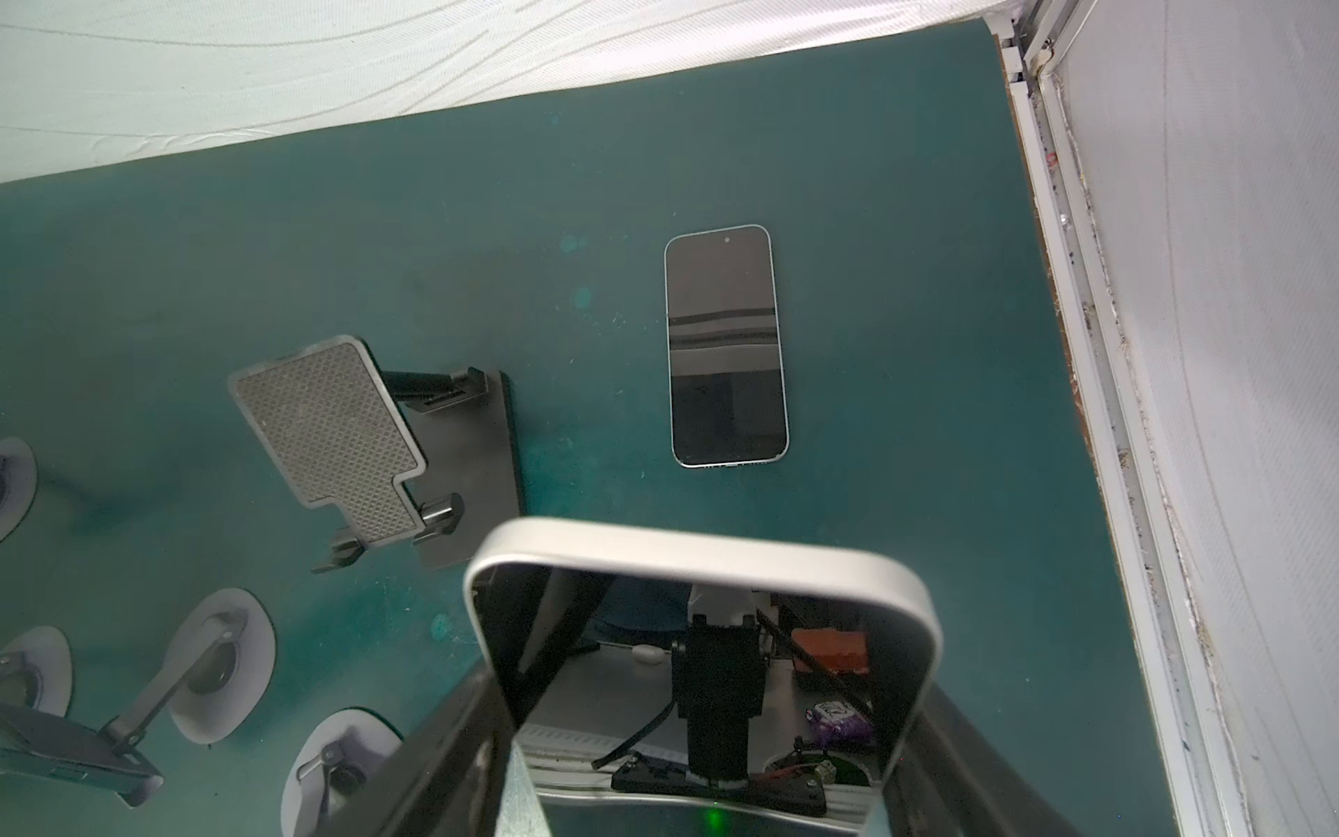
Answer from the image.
[INFO] width of the phone at 727,381: 70 mm.
[INFO] the phone at 727,381 estimated length: 147 mm.
[INFO] the phone at 727,381 distance from viewpoint: 291 mm.
